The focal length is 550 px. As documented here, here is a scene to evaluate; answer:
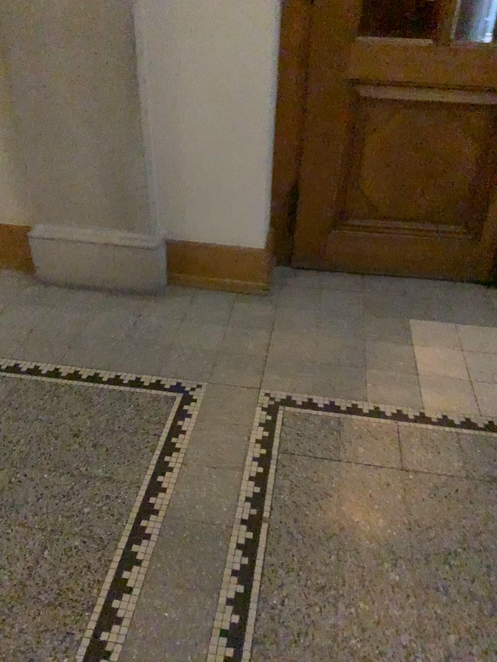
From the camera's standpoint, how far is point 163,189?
2.46m

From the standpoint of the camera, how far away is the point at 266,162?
7.88ft

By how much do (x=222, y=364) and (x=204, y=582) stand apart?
0.91 metres

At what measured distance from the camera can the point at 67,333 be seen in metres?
2.35

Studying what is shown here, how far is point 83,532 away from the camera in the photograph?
154 cm

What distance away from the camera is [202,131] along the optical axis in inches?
90.2

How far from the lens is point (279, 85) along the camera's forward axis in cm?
235

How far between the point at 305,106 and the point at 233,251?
71 cm

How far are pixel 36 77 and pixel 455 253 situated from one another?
203 cm

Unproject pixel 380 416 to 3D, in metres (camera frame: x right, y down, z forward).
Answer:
(0.48, 0.33, 1.97)

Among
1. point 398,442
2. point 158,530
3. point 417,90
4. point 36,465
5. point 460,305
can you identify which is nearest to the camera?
point 158,530

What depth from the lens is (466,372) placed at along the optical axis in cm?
218

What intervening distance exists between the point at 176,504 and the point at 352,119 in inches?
70.0

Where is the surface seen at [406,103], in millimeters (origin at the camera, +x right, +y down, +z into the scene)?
(684, -949, 2357)

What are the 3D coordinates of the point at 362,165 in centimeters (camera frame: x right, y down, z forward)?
(53, -73, 253)

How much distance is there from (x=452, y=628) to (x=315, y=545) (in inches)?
15.2

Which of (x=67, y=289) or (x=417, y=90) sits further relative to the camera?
(x=67, y=289)

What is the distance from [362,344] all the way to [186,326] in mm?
769

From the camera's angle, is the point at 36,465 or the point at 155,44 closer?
the point at 36,465

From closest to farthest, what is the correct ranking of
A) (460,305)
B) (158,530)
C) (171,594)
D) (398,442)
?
(171,594) < (158,530) < (398,442) < (460,305)

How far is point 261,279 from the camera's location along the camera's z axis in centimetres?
262

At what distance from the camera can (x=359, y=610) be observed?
138 centimetres

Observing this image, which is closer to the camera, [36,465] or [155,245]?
[36,465]
